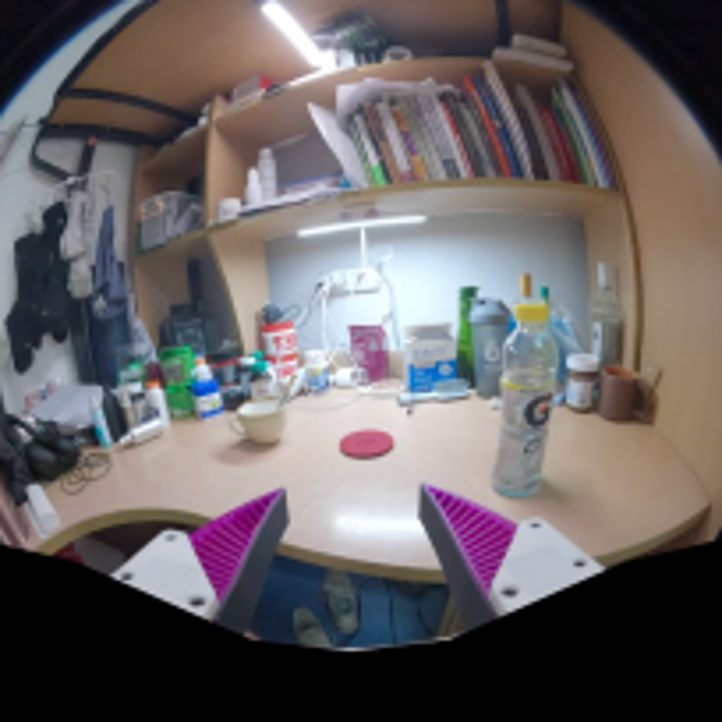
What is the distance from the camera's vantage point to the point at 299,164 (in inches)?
36.24

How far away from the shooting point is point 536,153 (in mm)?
455

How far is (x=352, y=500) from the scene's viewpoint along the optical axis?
1.218 feet

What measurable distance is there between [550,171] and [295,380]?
80.8cm

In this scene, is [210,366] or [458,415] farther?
[210,366]

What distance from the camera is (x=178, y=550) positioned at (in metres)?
0.074

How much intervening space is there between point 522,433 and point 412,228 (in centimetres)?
75.1

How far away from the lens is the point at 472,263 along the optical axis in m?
0.858

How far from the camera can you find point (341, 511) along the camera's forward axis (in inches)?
13.81

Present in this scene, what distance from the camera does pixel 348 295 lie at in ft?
3.117

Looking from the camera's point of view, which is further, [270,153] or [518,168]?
[270,153]

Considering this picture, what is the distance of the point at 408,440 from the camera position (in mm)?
525

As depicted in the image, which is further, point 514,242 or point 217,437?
point 514,242

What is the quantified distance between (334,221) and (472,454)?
2.133 ft

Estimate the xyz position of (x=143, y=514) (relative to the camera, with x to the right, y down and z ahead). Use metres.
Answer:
(-0.322, 0.227, 0.327)

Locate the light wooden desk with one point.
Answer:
(415, 500)

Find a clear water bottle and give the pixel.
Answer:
(529, 430)

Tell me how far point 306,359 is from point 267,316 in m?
0.201

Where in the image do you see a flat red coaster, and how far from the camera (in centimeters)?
(366, 444), 51.3 centimeters

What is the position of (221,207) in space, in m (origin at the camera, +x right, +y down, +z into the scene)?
(-0.343, -0.386, 0.641)
